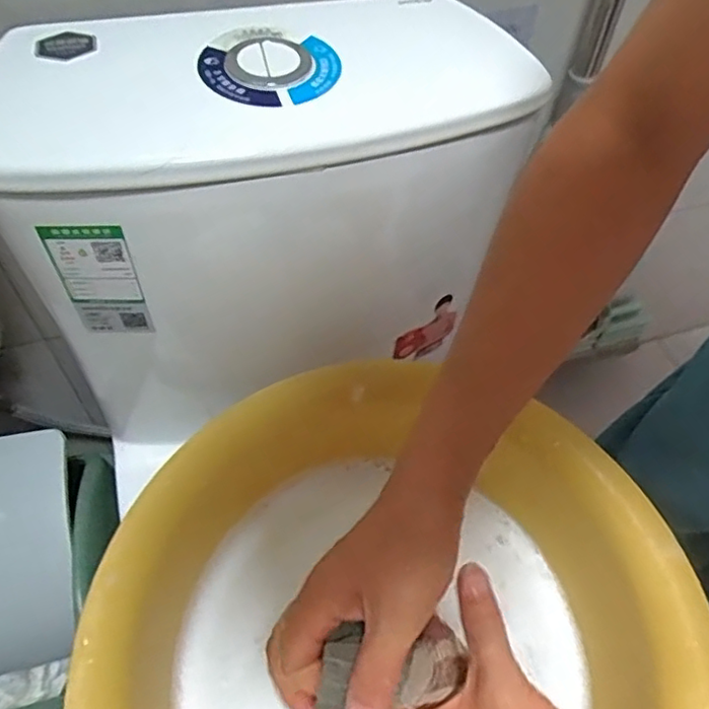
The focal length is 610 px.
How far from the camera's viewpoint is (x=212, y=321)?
56.6 centimetres

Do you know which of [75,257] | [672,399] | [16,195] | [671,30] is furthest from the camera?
[672,399]

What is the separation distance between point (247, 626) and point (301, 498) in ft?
0.327

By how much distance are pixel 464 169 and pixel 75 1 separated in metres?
0.338

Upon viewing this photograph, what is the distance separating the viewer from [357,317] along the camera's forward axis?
612 mm

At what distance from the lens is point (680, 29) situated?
261 mm

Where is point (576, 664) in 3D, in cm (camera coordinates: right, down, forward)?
(15.9, 22.0, 44.5)

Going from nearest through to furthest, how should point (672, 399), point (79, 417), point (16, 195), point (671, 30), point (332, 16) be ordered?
point (671, 30) → point (16, 195) → point (332, 16) → point (672, 399) → point (79, 417)

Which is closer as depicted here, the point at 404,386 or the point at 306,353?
the point at 404,386

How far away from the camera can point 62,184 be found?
0.331 meters

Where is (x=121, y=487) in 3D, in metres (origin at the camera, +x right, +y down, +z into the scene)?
(-0.223, 0.126, 0.594)

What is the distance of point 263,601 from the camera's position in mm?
459

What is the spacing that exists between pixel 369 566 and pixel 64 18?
39.6 centimetres

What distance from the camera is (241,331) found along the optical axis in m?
0.584

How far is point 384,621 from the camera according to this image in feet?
0.938

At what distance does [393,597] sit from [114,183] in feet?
0.867

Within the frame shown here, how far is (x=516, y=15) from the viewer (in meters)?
0.532

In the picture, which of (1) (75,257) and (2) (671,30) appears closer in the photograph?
(2) (671,30)

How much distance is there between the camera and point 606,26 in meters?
0.529

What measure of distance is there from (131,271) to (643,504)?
1.232 ft

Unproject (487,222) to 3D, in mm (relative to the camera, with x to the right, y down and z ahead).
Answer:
(134, -133, 603)

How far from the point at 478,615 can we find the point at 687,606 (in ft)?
0.542
